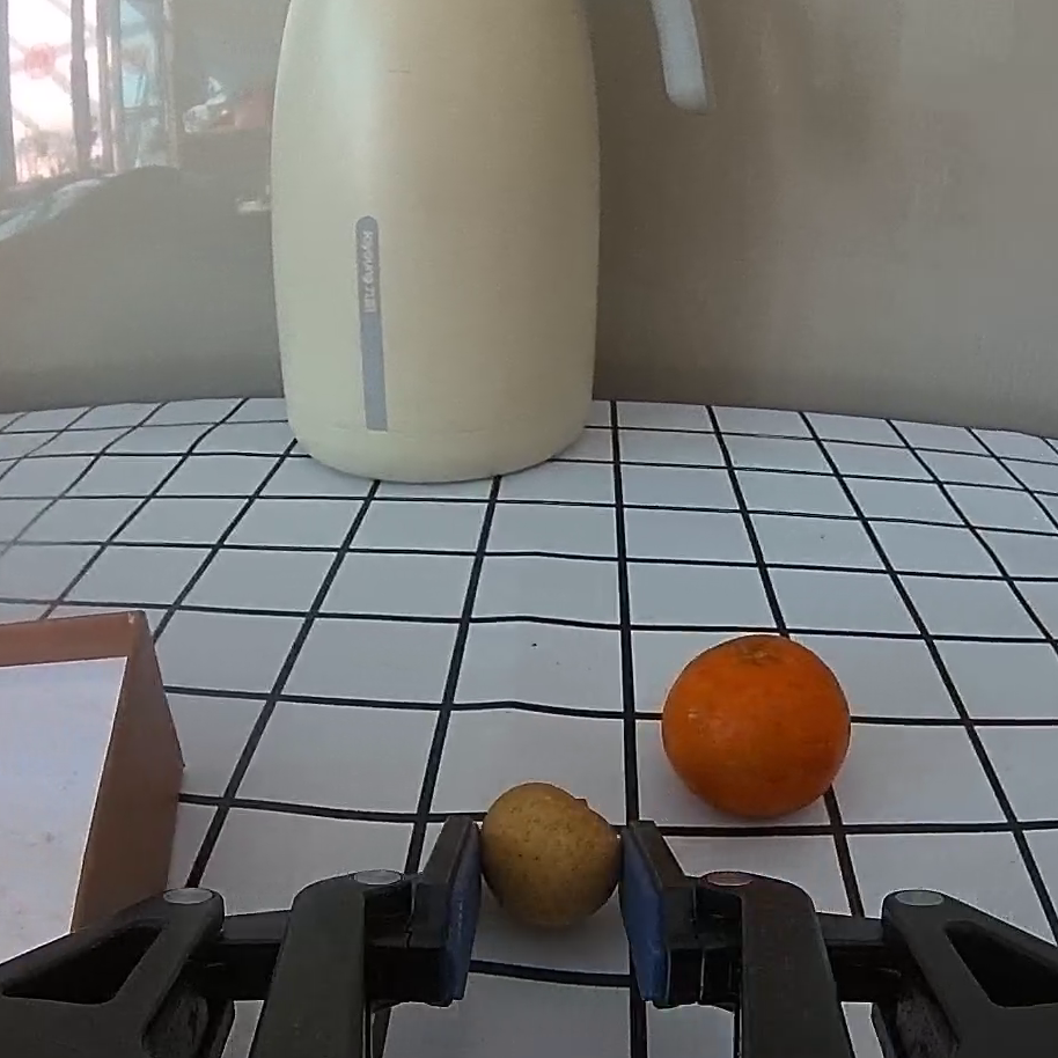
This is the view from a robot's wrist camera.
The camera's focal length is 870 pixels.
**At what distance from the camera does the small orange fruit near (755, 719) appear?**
roughly 174 millimeters

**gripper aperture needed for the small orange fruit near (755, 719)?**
roughly 40 millimeters

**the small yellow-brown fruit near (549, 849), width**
roughly 25 millimeters

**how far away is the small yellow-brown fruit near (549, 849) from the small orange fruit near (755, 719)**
roughly 58 millimeters

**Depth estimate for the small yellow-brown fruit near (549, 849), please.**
roughly 138 millimeters

